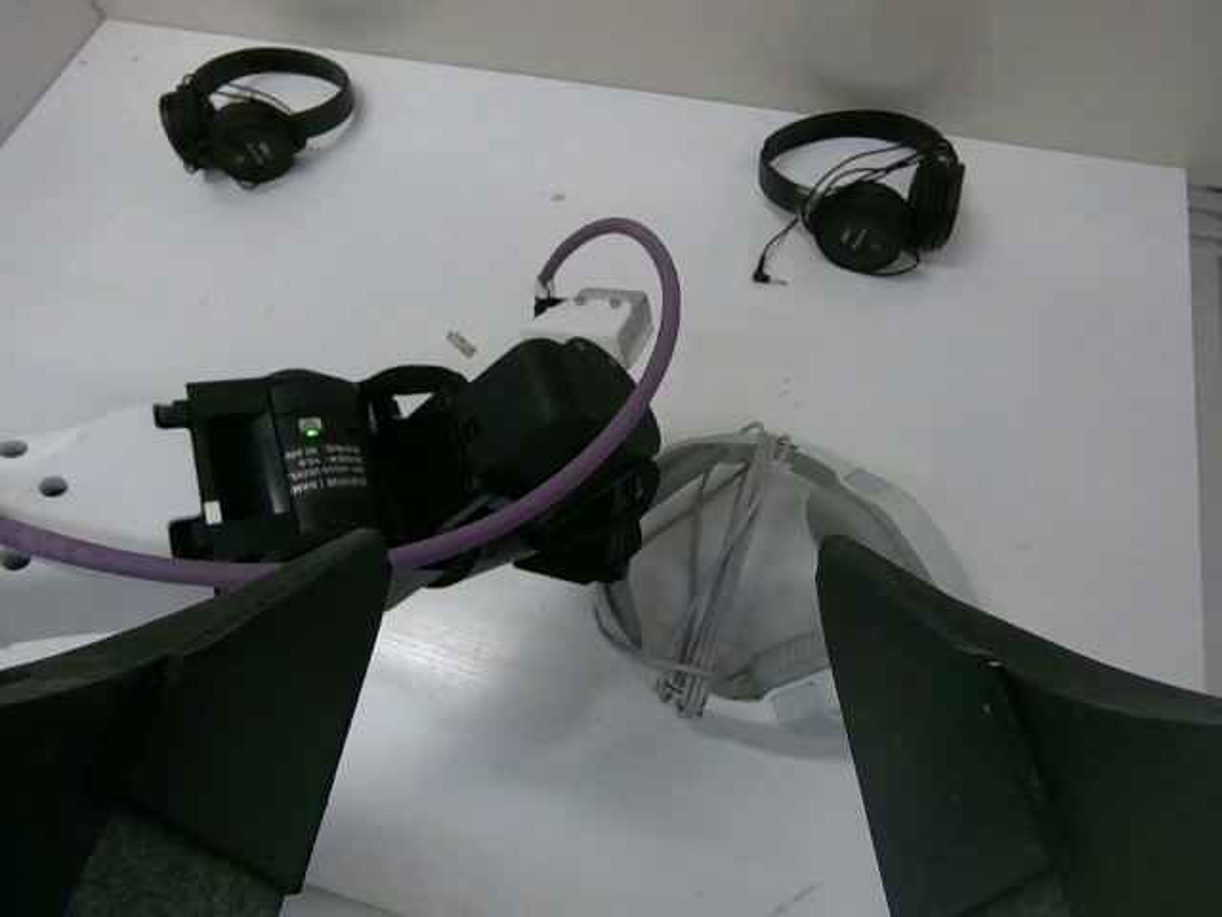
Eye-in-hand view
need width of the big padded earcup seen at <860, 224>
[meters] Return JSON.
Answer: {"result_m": 0.068}
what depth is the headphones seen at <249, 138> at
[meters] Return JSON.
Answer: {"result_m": 0.653}
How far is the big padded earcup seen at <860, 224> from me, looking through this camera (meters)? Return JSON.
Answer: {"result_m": 0.572}
